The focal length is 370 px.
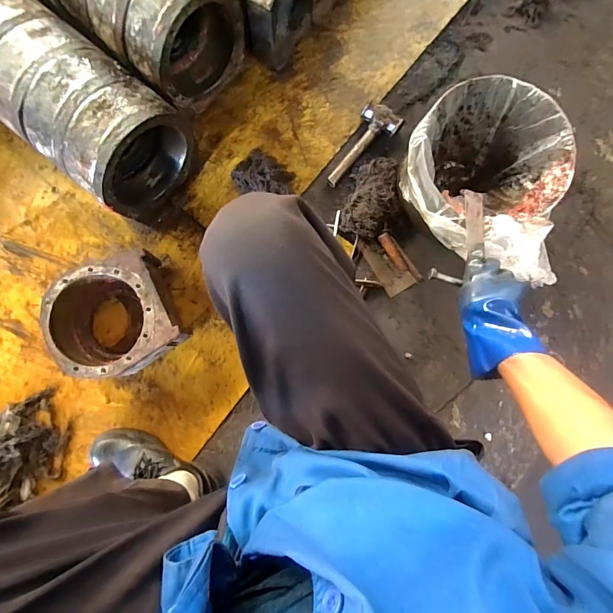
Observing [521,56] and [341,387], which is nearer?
[341,387]

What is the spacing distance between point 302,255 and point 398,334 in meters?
0.53

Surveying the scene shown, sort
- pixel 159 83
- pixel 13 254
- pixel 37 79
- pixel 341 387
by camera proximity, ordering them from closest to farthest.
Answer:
pixel 341 387
pixel 37 79
pixel 159 83
pixel 13 254

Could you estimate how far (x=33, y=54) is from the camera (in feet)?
1.95

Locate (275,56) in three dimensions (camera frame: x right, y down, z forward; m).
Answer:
(-0.069, -0.555, 0.811)

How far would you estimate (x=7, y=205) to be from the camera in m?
0.79

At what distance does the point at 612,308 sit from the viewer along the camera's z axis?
32.87 inches

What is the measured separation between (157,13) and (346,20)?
1.513 ft

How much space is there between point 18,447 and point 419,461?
746 mm

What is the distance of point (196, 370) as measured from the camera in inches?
30.75

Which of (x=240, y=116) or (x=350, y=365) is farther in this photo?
(x=240, y=116)

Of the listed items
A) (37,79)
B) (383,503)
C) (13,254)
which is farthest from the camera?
(13,254)

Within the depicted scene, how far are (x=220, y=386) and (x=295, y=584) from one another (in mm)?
526

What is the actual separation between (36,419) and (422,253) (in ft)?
2.85

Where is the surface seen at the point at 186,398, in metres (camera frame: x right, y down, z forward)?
(-0.253, 0.195, 0.772)

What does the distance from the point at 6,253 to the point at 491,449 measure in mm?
1126

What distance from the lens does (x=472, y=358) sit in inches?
21.37

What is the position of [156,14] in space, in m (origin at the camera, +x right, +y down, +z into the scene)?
(-0.254, -0.493, 0.618)

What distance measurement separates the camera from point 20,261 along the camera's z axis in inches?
30.61

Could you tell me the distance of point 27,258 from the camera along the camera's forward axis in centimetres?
78.1

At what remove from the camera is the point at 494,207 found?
0.77m

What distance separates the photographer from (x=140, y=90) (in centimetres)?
63.6

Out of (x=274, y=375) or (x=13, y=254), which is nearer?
(x=274, y=375)
